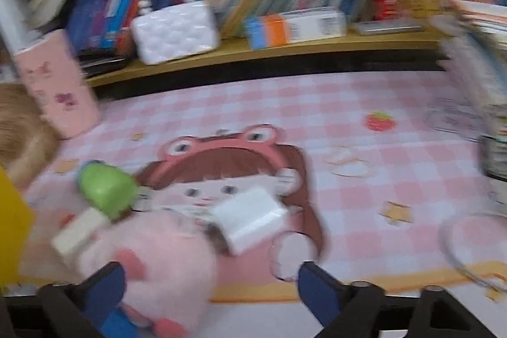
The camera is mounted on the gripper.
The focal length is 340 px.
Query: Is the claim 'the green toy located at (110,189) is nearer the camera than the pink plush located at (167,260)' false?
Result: yes
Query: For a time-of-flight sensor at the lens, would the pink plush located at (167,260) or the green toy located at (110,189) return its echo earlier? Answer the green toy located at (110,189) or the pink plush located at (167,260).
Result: the pink plush
